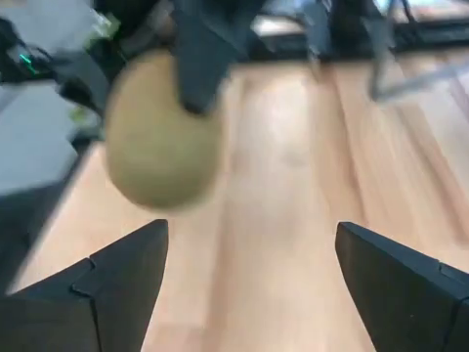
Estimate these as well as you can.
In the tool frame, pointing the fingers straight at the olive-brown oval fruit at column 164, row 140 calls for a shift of 3.7cm to the left and 2.4cm up.
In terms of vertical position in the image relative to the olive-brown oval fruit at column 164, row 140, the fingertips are further down.
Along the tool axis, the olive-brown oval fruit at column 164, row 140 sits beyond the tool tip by 3.3cm.
